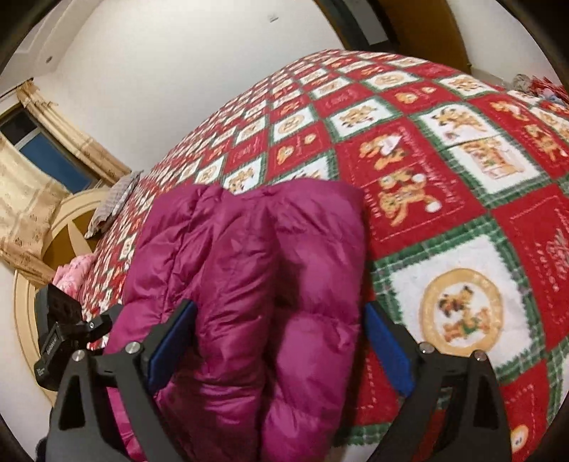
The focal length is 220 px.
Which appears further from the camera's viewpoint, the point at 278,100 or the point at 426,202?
the point at 278,100

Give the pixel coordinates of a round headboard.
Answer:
(64, 227)

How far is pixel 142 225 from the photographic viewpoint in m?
0.539

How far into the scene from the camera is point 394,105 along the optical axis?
197mm

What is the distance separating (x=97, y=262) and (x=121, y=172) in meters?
1.200

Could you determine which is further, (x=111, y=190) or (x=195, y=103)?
(x=195, y=103)

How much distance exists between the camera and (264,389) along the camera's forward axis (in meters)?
0.090

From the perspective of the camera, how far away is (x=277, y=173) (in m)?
0.245

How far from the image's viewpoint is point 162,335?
7.8 cm

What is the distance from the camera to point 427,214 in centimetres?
11.8

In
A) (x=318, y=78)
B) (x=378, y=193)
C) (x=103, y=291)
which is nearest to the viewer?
(x=378, y=193)

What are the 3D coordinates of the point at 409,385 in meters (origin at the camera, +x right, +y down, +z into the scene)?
(0.047, 0.051, 0.056)

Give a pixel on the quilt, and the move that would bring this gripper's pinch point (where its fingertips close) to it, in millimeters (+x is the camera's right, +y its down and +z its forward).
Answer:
(444, 177), offset (119, -85, -9)

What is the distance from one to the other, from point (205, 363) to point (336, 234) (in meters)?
0.097

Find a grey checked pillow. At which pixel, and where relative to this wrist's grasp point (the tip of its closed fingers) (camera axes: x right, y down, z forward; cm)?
(113, 198), offset (-113.3, -34.7, 104.1)

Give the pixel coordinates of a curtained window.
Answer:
(42, 149)

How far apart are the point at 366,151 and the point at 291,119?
198 millimetres

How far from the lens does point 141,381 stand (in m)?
0.051

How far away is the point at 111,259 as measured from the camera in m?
0.596

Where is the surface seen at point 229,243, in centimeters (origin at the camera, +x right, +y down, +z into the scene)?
(-2.4, 0.0, 10.2)

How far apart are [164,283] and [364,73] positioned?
1.495ft
